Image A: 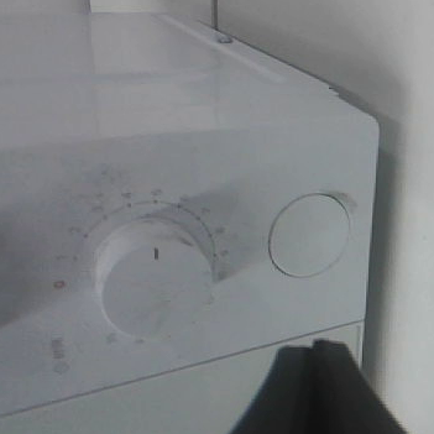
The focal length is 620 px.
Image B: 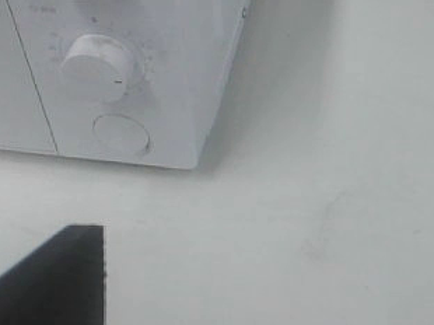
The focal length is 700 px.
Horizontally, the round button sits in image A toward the right.
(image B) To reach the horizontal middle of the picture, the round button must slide right.
